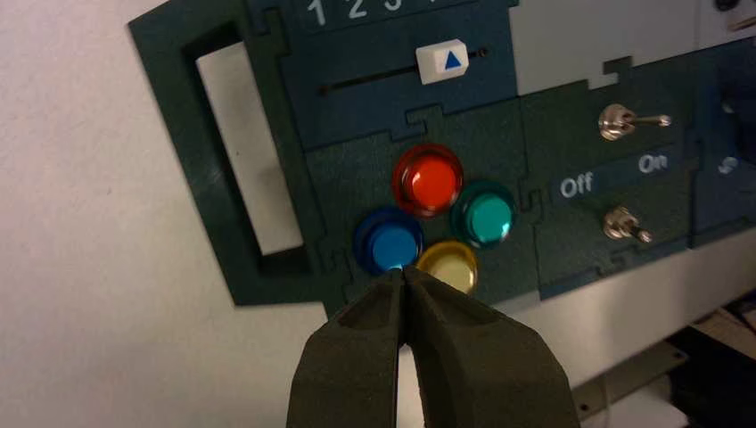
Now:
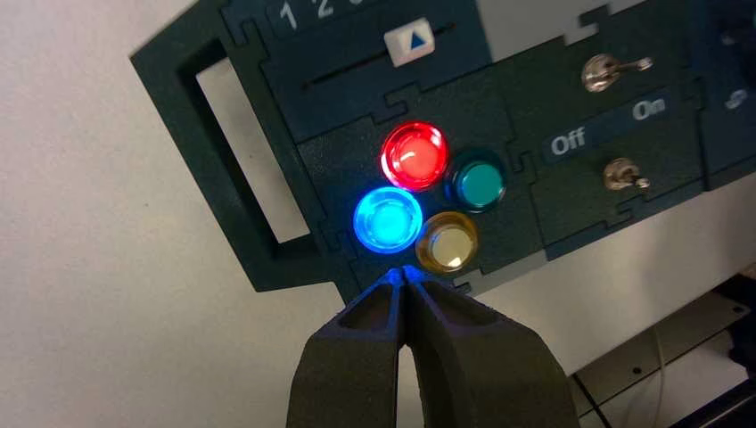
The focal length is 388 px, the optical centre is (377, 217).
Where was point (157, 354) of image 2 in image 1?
[96, 361]
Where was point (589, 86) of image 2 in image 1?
[604, 133]
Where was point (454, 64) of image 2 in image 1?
[480, 91]
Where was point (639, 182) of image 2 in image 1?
[642, 234]
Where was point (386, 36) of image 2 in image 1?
[419, 50]
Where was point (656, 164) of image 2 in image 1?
[651, 217]
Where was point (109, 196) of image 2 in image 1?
[65, 177]
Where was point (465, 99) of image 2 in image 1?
[486, 128]
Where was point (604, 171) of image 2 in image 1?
[605, 219]
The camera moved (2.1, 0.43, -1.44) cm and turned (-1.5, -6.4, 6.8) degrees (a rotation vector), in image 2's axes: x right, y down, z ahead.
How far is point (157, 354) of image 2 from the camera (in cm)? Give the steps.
In image 1: (96, 361)
Lens distortion: small
With the camera's turn undone = (96, 361) rotated by (1.5, 6.4, -6.8) degrees = (176, 368)
Shift in x = 176 − 157 = 19 px
Pixels from centre = 176 − 377 = -201 px
Depth = (focal length × move right − pixels from centre × move ahead) ÷ shift = (388 × 2.1 − (-201) × (-1.44)) ÷ 19 = (814.8 − 289.44) ÷ 19 = 525.36 ÷ 19 = 27.7 cm
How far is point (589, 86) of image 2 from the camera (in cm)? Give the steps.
In image 1: (604, 133)
Lens distortion: small
With the camera's turn undone = (604, 133) rotated by (1.5, 6.4, -6.8) degrees = (655, 84)
Shift in x = 655 − 589 = 66 px
Pixels from centre = 655 − 377 = 278 px
Depth = (focal length × move right − pixels from centre × move ahead) ÷ shift = (388 × 2.1 − 278 × (-1.44)) ÷ 66 = (814.8 − (-400.32)) ÷ 66 = 1215.12 ÷ 66 = 18.4 cm
